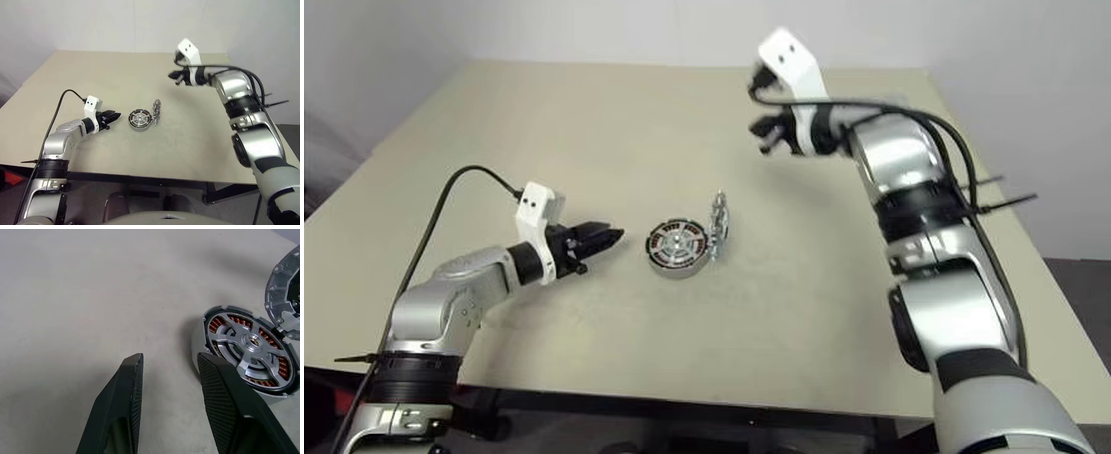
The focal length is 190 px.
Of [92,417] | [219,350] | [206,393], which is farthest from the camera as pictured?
[219,350]

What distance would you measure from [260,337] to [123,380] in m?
0.133

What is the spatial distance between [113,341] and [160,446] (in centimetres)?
8.5

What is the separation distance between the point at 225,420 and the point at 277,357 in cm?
11.0

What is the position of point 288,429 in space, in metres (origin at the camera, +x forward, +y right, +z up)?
(0.131, 0.100, -0.063)

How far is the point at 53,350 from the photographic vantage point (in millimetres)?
134

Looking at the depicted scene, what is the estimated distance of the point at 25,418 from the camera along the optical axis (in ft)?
0.335

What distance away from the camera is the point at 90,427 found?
5.9 centimetres

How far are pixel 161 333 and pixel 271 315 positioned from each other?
0.095 meters

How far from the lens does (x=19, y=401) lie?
10.8 cm

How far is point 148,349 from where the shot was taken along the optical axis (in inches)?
5.91

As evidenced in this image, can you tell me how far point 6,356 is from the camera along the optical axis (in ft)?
0.405

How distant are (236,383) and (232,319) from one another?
0.109m

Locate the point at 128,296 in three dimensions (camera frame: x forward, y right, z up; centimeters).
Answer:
(18.8, -2.2, 4.7)

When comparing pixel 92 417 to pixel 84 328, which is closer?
pixel 92 417

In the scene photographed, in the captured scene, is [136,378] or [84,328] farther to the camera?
[84,328]

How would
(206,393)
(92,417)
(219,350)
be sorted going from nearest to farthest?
(92,417)
(206,393)
(219,350)

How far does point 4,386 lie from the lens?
0.111 metres

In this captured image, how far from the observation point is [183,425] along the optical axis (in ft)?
0.376

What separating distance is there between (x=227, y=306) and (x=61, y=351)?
14.5 centimetres

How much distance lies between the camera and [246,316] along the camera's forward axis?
0.167m

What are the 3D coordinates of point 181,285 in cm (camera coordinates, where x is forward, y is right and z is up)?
(22.0, 3.8, 6.8)
